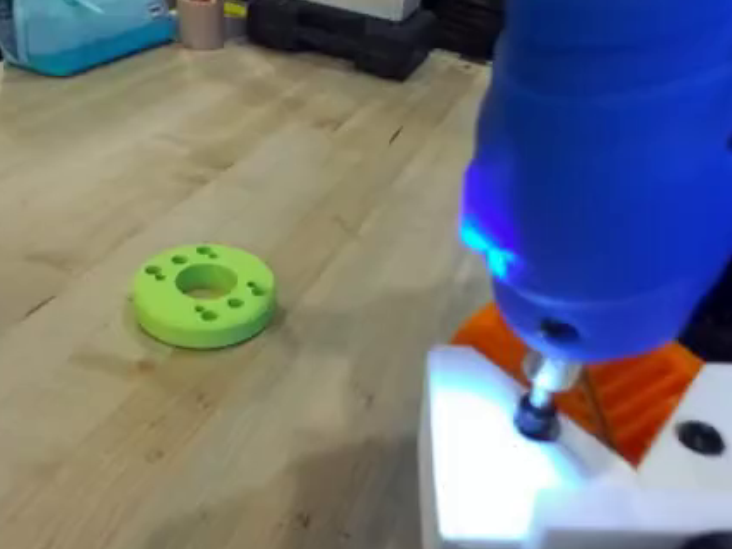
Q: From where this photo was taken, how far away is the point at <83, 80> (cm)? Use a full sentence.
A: The z-distance from the camera to the point at <83, 80> is 69.7 centimeters.
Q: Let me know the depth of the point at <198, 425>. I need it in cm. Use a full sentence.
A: From the viewpoint of this photo, the point at <198, 425> is 34.5 centimeters away.
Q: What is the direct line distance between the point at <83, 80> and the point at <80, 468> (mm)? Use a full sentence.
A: Taking depth into account, the point at <83, 80> and the point at <80, 468> are 517 millimeters apart.
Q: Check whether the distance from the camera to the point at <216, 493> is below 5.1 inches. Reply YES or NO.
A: NO.
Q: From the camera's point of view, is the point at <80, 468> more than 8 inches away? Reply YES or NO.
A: YES.
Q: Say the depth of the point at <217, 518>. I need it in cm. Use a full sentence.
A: The point at <217, 518> sits 30.3 centimeters from the camera.
